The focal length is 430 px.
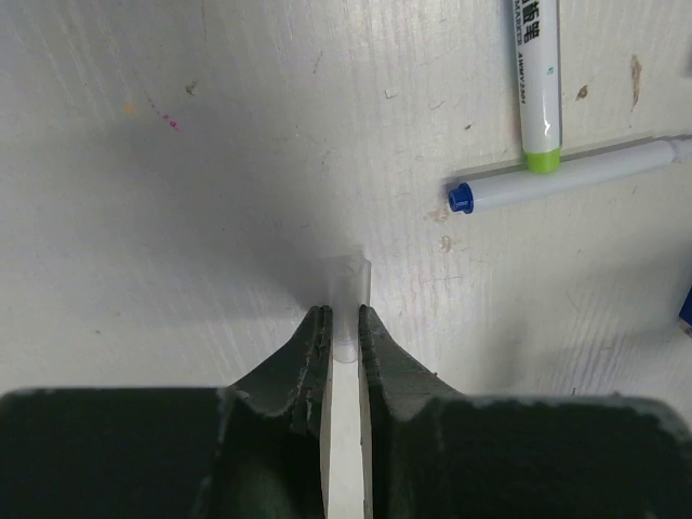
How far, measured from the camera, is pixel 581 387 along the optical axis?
21.1 centimetres

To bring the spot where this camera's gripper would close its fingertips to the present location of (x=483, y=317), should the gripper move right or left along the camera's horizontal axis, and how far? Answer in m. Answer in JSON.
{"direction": "right", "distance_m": 0.055}

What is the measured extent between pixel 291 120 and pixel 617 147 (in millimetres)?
105

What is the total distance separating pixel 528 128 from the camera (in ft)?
0.392

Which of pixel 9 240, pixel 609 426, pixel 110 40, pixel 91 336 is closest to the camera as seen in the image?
pixel 609 426

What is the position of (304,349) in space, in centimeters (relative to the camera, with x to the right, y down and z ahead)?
(-1.0, 2.0, 10.0)

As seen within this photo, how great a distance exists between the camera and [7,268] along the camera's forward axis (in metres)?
0.125

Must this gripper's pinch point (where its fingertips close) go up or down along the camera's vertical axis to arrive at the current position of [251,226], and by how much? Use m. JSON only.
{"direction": "up", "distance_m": 0.029}

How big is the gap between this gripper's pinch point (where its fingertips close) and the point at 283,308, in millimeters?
22

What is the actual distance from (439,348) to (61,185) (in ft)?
0.471

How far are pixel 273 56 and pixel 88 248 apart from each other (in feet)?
0.256

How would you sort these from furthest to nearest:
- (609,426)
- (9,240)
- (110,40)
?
1. (9,240)
2. (110,40)
3. (609,426)

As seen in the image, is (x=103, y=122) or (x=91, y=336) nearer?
(x=103, y=122)

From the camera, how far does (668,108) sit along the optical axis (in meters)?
0.131

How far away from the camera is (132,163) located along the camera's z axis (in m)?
0.114

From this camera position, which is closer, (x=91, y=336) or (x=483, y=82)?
(x=483, y=82)

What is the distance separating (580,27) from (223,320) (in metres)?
0.140

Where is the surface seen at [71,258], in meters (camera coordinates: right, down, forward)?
(-0.083, -0.001, 0.127)

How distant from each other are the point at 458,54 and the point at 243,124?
0.060 m

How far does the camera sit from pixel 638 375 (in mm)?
214

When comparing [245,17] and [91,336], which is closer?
[245,17]

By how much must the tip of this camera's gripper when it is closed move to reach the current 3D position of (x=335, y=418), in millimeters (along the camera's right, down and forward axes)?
(-5, 52, 42)

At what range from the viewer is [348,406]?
0.188m

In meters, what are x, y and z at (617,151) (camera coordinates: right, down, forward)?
(0.086, -0.036, 0.133)

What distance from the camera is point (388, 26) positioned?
105mm

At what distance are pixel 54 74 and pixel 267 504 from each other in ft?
0.348

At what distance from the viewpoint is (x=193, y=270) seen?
13.6 cm
